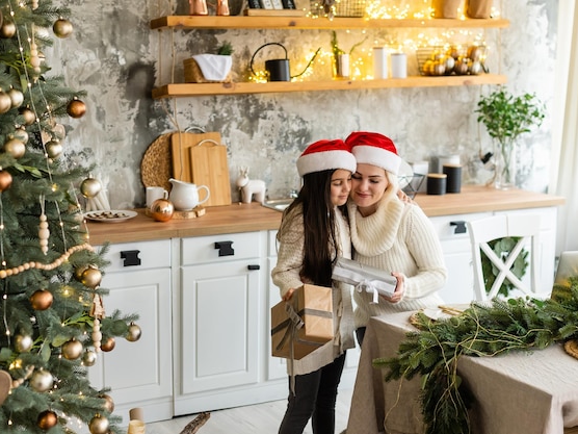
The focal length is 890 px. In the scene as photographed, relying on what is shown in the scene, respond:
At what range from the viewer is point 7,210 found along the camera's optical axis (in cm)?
221

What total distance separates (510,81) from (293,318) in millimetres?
3004

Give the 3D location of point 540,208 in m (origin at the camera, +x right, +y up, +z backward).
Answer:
(1.33, 0.04, -4.73)

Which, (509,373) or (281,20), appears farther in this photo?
(281,20)

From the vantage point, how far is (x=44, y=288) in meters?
2.28

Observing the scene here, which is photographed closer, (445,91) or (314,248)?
(314,248)

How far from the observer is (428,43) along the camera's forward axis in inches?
194

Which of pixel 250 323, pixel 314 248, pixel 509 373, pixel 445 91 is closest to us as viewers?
pixel 509 373

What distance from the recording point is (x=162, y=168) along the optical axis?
4.38 metres

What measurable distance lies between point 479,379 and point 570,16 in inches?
127

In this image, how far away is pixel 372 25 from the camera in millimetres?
4529

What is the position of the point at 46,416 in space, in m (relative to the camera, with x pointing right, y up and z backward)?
(-0.61, -0.50, -2.26)

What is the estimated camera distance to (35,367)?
2252 millimetres

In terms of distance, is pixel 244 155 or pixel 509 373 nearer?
pixel 509 373

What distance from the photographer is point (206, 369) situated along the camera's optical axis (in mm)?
4045

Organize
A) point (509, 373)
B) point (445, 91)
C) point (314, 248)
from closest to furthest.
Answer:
point (509, 373) < point (314, 248) < point (445, 91)

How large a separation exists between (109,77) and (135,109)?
0.19 m

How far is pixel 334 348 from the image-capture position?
3.13m

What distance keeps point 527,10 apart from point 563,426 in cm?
332

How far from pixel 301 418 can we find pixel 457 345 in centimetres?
74

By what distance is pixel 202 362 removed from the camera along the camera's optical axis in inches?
159

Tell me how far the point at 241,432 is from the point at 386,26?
85.1 inches

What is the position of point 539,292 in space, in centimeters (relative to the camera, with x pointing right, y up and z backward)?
(105, -32, -375)
